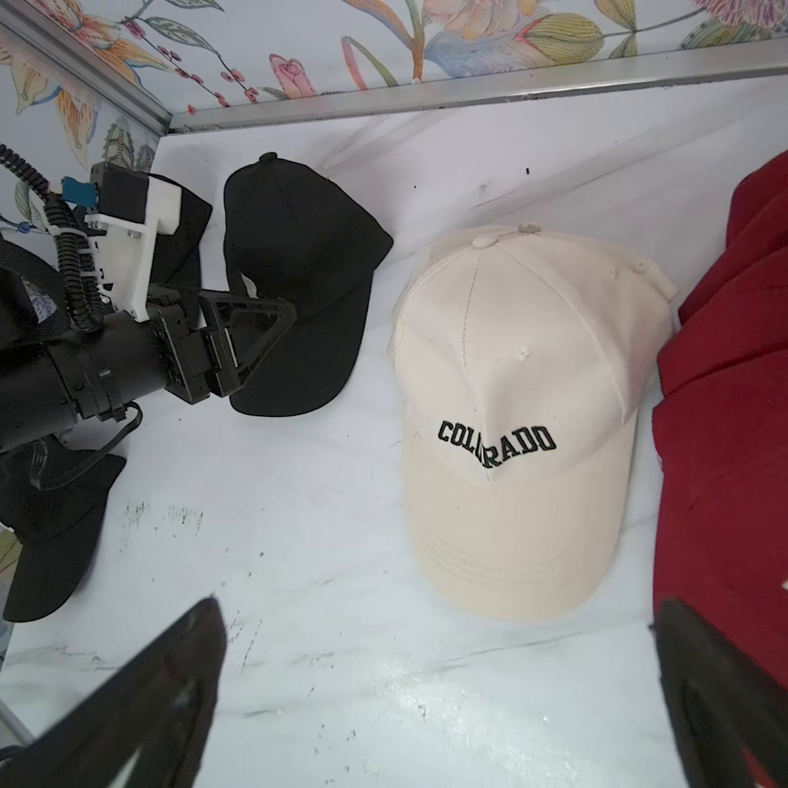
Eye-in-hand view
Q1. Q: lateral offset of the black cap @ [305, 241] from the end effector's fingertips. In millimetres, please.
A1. Estimate: 118 mm left.

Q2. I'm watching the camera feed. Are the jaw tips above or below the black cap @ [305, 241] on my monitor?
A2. The jaw tips appear below the black cap @ [305, 241] in the image.

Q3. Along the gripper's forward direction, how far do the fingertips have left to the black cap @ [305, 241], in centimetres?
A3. That'd be 32.8 cm.

